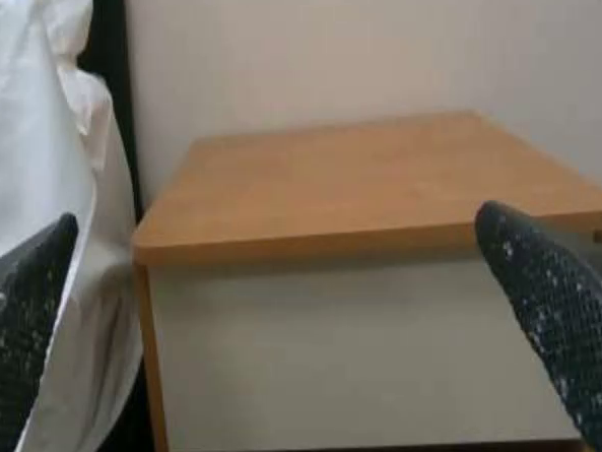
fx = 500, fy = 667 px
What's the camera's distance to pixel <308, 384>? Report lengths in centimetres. 46.6 cm
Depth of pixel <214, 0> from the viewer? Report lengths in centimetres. 67.7 cm
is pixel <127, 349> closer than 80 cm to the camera yes
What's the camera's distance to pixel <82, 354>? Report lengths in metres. 0.443 m
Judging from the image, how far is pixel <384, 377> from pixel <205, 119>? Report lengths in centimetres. 39.9 cm
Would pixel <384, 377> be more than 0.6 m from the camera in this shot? no
